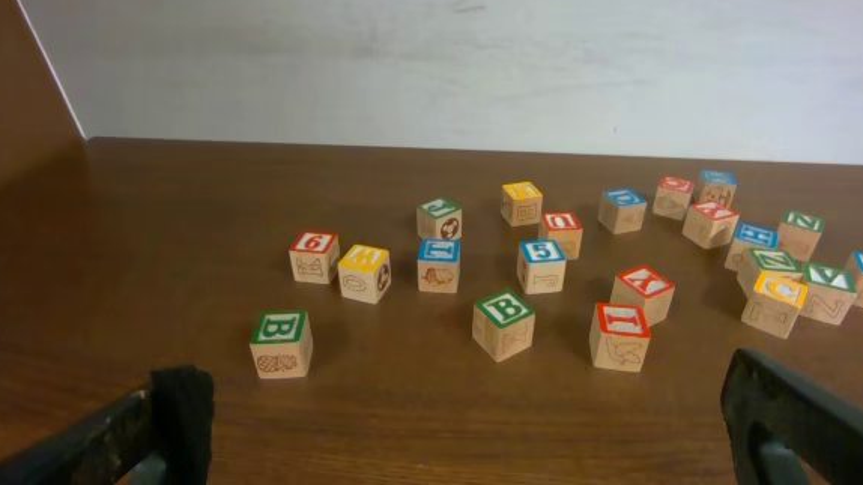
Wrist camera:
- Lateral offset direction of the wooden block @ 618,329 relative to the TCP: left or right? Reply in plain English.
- Should be right.
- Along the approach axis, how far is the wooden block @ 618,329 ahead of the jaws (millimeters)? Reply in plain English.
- 173 millimetres along the approach axis.
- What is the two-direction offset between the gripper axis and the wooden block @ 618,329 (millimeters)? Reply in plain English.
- It's 104 millimetres right and 127 millimetres down in the gripper's frame.
